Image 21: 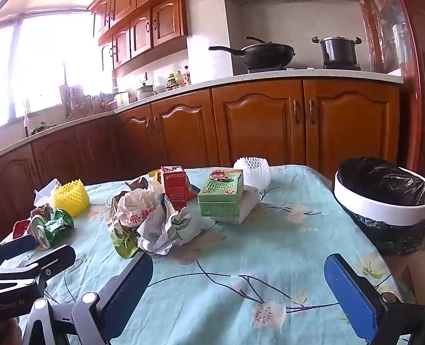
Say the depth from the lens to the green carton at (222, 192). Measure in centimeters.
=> 24.3 cm
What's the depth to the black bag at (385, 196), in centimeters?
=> 31.6 cm
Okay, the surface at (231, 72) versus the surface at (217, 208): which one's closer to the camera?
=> the surface at (217, 208)
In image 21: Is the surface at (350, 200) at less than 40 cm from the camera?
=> yes
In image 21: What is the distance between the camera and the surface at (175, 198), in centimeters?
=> 28.3 cm
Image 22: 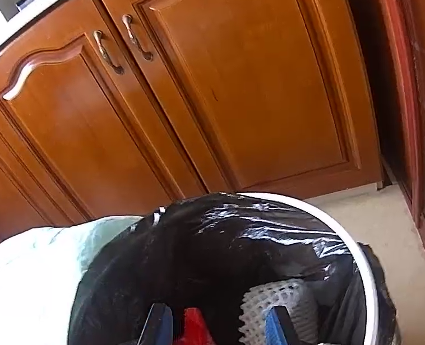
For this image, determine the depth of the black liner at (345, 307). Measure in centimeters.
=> 18.4 cm
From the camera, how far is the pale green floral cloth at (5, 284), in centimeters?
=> 36.4 cm
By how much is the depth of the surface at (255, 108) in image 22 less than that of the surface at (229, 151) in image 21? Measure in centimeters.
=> 32.5 cm
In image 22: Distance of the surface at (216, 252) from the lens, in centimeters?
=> 26.3 cm
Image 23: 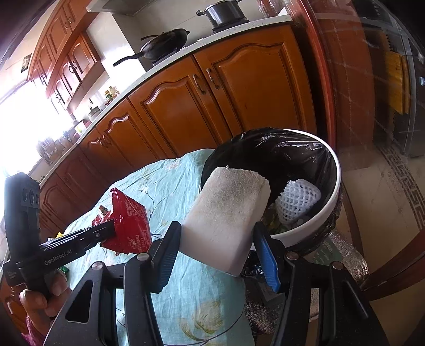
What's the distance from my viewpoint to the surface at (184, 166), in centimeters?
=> 37.8 cm
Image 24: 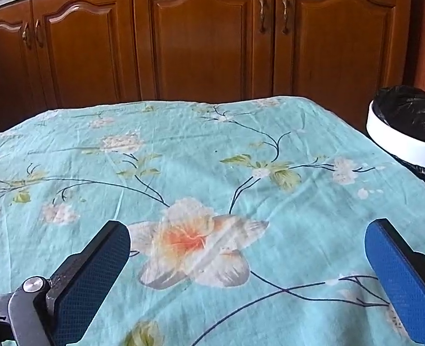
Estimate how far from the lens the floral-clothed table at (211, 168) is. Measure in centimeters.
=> 31.2 cm
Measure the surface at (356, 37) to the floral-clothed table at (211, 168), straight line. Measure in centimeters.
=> 76.7 cm
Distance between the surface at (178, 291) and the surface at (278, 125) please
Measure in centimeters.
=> 27.8 cm
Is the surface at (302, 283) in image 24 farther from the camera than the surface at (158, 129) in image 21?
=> no
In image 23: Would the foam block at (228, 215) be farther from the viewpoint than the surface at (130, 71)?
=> no
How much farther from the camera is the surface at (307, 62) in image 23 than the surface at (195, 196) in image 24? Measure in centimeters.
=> 22.8 cm
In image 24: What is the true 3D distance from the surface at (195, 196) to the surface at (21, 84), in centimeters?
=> 118.7 cm
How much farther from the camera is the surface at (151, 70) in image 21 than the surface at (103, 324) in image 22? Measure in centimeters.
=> 160.6 cm
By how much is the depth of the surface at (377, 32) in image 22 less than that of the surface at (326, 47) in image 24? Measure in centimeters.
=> 18.4 cm
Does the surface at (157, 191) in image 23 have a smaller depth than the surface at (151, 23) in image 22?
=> yes
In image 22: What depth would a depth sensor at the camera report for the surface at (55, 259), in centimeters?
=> 35.1 cm
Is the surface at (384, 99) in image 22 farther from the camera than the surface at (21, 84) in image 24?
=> no
